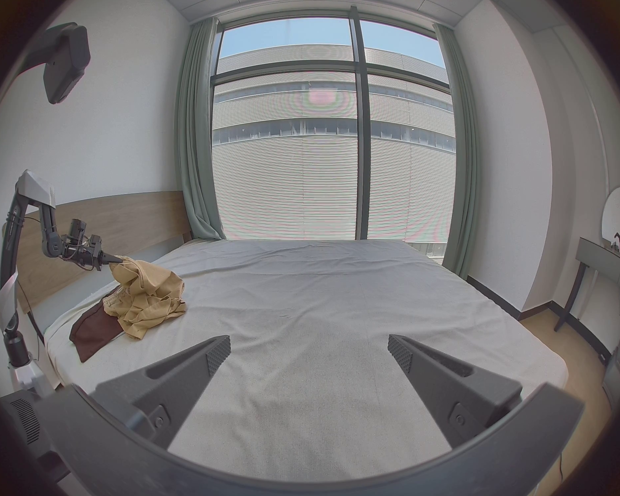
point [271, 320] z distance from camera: 0.50 m.
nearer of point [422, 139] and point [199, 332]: Point [199, 332].
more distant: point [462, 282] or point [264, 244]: Point [264, 244].
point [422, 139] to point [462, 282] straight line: 1.31 m.
